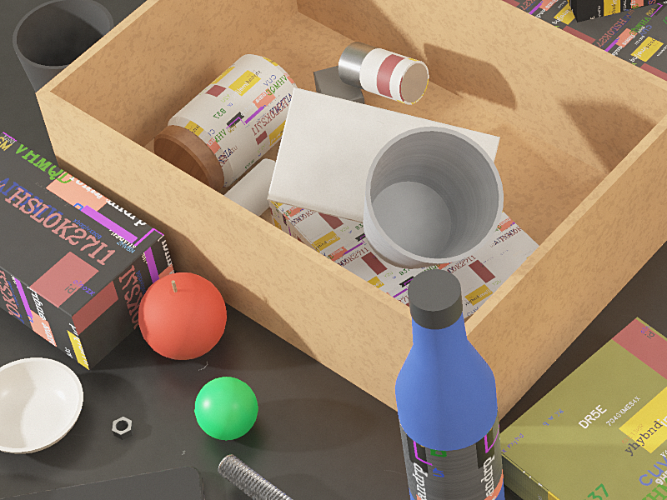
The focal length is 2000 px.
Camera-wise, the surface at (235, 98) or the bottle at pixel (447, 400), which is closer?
The bottle at pixel (447, 400)
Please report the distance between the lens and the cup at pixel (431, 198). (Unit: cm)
133 cm
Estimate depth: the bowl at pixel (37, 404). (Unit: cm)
138 cm
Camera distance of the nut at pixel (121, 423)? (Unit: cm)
136 cm
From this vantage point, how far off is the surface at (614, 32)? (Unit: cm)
152 cm
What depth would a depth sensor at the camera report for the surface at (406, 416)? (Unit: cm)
118 cm
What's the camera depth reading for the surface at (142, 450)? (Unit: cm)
135 cm
